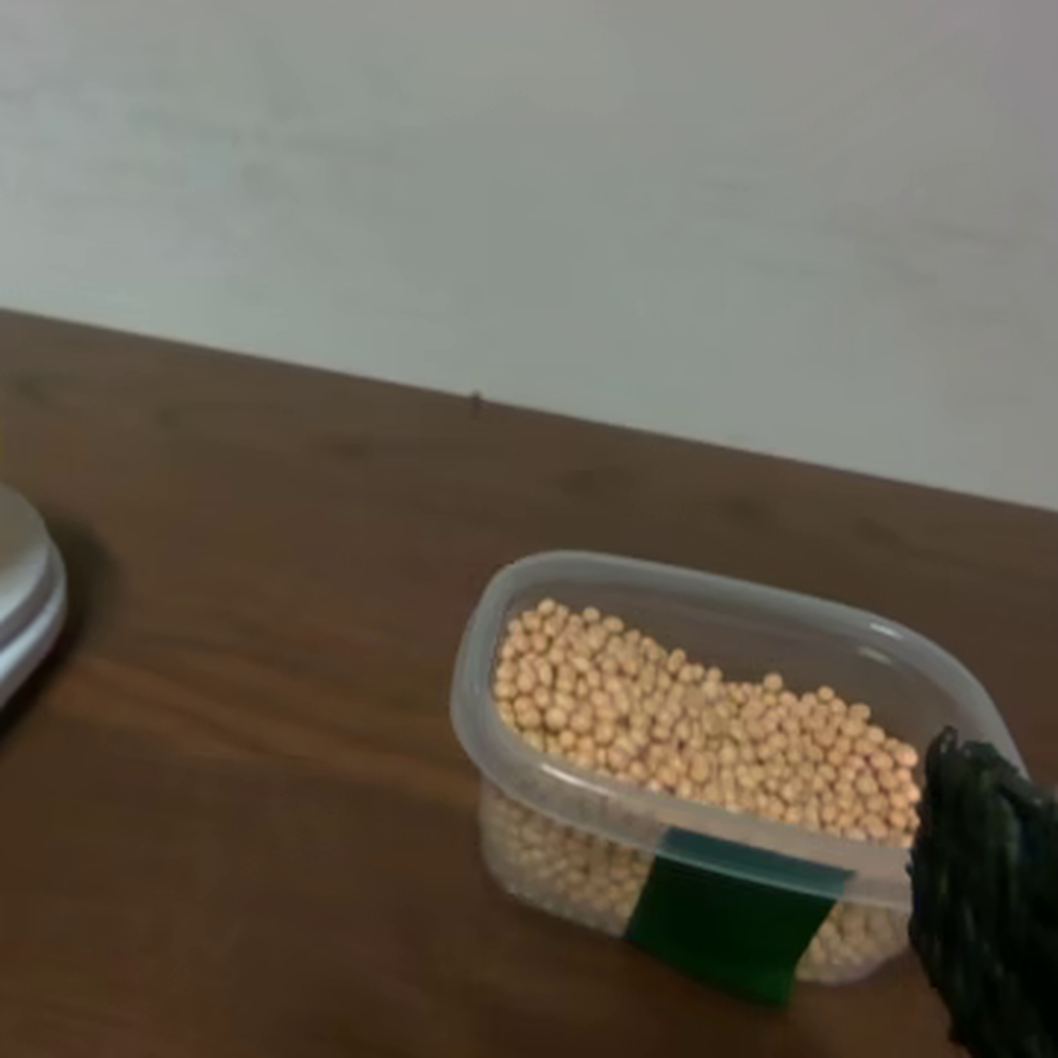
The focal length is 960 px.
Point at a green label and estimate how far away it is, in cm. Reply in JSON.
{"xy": [718, 924], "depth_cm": 25.8}
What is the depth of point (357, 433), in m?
0.556
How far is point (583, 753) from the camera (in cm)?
26.5
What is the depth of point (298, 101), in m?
0.546
